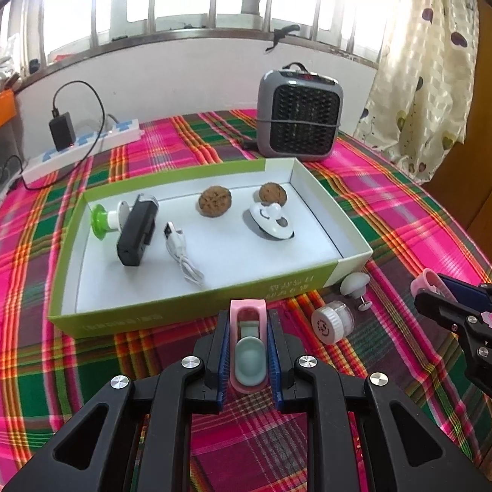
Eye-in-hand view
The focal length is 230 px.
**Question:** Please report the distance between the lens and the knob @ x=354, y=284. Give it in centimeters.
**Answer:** 16.2 centimeters.

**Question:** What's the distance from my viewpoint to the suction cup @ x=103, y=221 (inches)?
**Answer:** 7.1 inches.

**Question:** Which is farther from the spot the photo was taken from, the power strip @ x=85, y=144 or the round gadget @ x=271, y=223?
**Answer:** The power strip.

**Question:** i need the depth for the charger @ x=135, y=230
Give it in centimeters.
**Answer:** 17.2 centimeters.

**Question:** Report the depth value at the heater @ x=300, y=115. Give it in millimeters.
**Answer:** 254 millimeters.

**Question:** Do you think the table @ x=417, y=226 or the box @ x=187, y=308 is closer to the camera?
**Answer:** The box.

